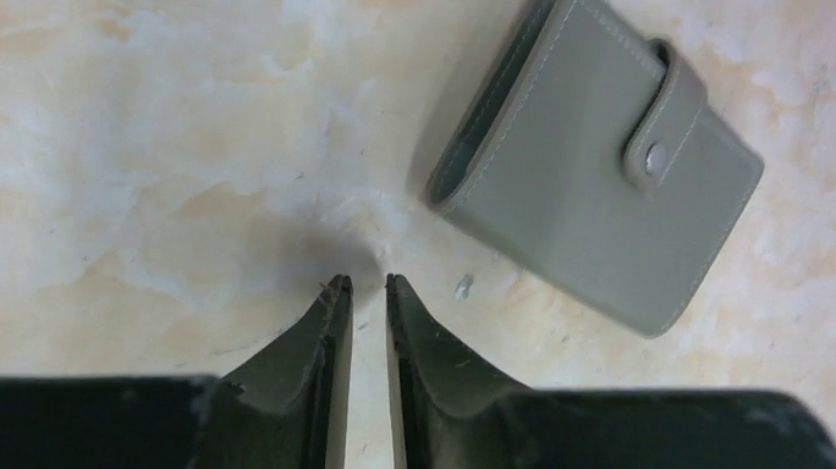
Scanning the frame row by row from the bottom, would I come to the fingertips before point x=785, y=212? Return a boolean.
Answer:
true
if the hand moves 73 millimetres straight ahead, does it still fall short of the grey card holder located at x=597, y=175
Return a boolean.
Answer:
false
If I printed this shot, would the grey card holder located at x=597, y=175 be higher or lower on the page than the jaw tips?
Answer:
higher
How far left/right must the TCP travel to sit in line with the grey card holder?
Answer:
right by 69 millimetres
